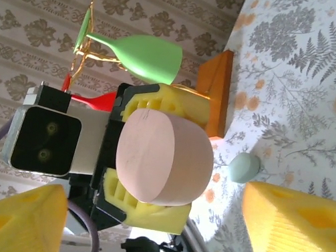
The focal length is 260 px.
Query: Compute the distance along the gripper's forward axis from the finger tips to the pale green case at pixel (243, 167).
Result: 276 millimetres
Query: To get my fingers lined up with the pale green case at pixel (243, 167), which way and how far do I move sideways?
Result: right by 156 millimetres
